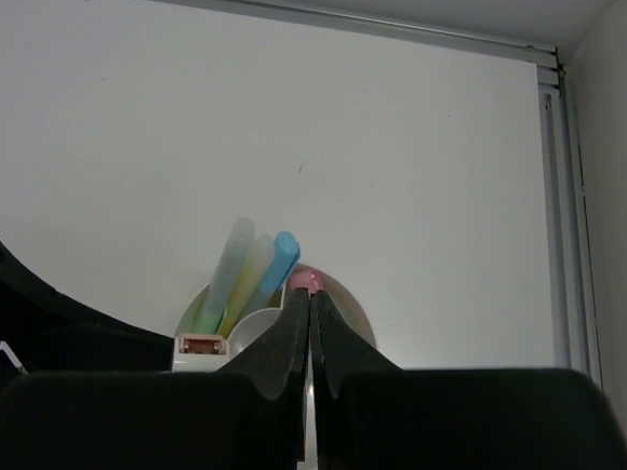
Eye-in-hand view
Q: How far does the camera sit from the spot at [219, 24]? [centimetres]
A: Measured from the camera, the spot at [219, 24] is 54.2 cm away.
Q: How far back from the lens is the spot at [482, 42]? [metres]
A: The spot at [482, 42] lies at roughly 0.574 m from the camera.
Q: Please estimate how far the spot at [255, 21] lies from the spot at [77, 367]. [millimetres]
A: The distance separating the spot at [255, 21] and the spot at [77, 367] is roughly 479 mm.
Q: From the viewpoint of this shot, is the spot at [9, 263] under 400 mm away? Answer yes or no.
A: yes
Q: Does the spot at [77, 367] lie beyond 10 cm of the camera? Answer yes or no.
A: yes
